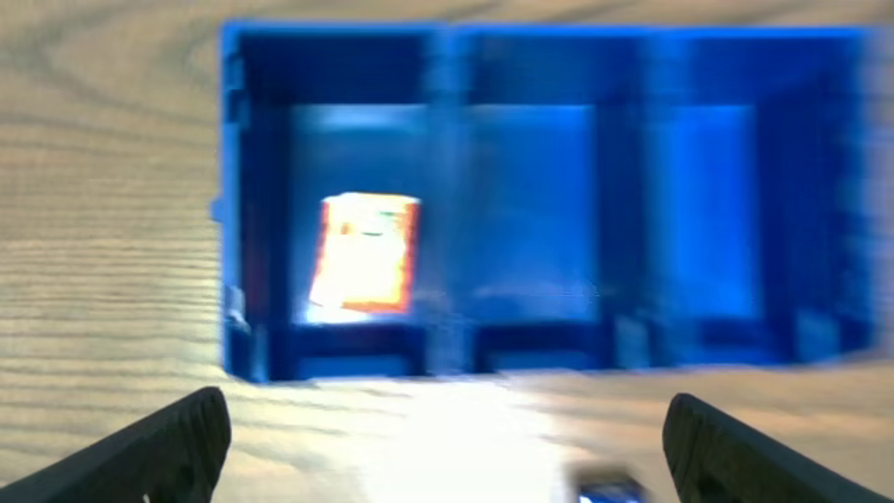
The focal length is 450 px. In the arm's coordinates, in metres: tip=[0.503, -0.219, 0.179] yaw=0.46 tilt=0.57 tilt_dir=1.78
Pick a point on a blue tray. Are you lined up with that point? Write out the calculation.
Blue tray: at (601, 151)
Going straight down, the gripper lands at: (411, 338)
Error right in the picture ≈ 0.110 m
Error up in the picture ≈ 0.112 m
Picture right, in the arm's axes = (cos(yaw), sin(yaw)) = (cos(0.46), sin(0.46)) = (0.896, 0.444)
Picture up, in the arm's axes = (-sin(yaw), cos(yaw)) = (-0.444, 0.896)
Move = error right × picture right + error up × picture up = 0.110 × (0.896, 0.444) + 0.112 × (-0.444, 0.896) = (0.049, 0.149) m
Goal = tip + move = (0.503, -0.219) + (0.049, 0.149) = (0.552, -0.070) m
Length of the move = √(0.049² + 0.149²) = 0.157 m
Lined up (within 0.02 m)? 0.157 ≥ 0.02, so no
